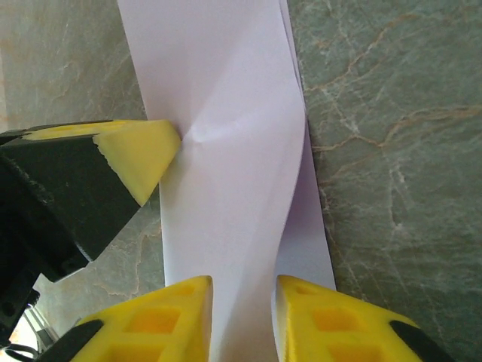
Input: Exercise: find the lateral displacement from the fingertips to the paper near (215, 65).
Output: Left by 1.3 centimeters
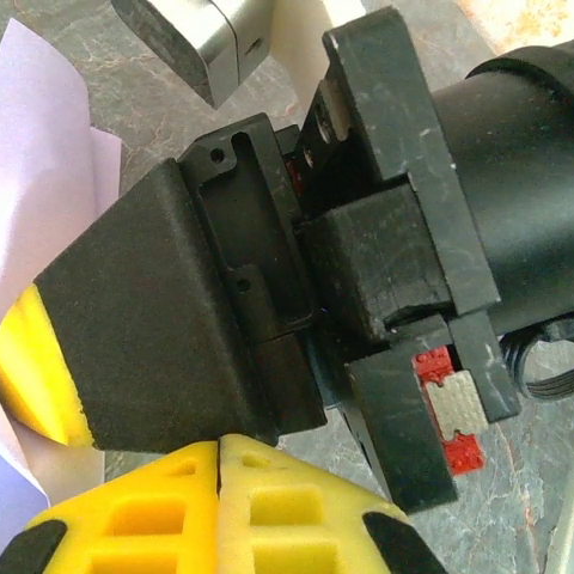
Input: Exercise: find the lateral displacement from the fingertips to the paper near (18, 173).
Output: Left by 6.0 centimeters
